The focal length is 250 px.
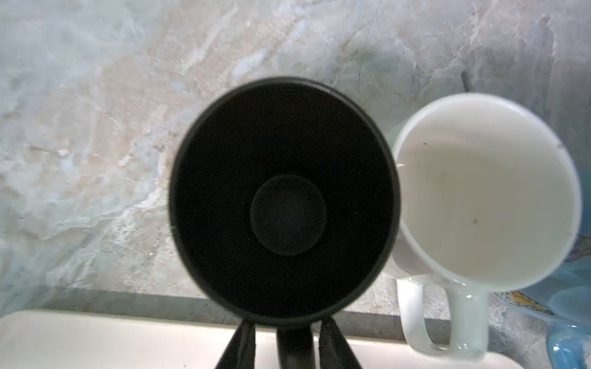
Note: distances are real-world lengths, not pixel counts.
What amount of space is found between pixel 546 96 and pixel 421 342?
21.2 centimetres

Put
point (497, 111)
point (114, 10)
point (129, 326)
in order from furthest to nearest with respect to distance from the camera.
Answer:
point (114, 10)
point (129, 326)
point (497, 111)

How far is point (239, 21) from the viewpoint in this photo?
22.5cm

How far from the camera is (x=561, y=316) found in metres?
0.13

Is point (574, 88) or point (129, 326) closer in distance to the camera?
point (129, 326)

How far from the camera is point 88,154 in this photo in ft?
0.66

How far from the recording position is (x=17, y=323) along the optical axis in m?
0.17

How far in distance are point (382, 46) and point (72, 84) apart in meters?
0.27

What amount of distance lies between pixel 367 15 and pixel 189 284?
25.8 centimetres

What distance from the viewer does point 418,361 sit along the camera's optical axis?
17.2 cm

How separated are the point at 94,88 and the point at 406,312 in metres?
0.30

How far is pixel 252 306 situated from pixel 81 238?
0.18 metres

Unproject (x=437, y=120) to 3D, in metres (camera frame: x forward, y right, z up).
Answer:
(0.123, 0.068, 0.029)

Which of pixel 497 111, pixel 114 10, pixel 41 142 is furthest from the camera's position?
pixel 114 10

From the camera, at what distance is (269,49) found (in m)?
0.22

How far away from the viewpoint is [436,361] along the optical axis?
0.17m

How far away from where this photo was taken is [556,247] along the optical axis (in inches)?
4.20

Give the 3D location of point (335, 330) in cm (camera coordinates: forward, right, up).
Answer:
(8.5, 1.4, -4.7)

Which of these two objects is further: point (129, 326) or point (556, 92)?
point (556, 92)

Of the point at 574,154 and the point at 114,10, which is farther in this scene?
the point at 114,10

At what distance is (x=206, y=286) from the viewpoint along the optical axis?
0.286 feet

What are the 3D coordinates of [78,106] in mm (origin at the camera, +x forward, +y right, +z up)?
(209, -188, 63)

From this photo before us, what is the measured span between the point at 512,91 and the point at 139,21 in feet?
1.08
